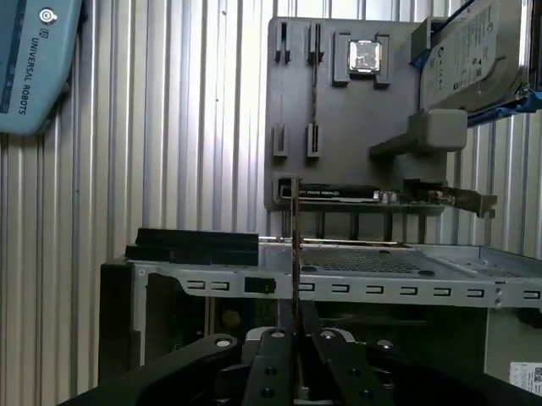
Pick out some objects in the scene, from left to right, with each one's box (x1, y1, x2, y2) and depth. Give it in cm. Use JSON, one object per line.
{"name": "black solid state drive", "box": [279, 182, 380, 203], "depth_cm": 30.1}
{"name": "CPU processor chip", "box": [348, 40, 381, 74], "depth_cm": 35.7}

